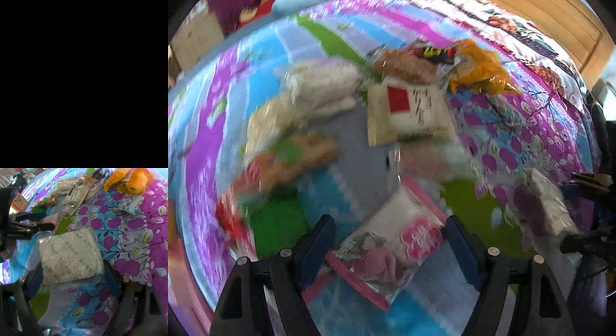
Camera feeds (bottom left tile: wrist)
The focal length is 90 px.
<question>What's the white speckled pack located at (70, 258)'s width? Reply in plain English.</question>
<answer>Close to 7.2 centimeters.</answer>
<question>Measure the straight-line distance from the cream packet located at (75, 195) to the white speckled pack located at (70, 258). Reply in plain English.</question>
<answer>Around 16.4 centimeters, point to point.</answer>
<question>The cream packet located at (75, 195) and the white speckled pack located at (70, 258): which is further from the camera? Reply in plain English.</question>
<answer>The cream packet is the farther one.</answer>
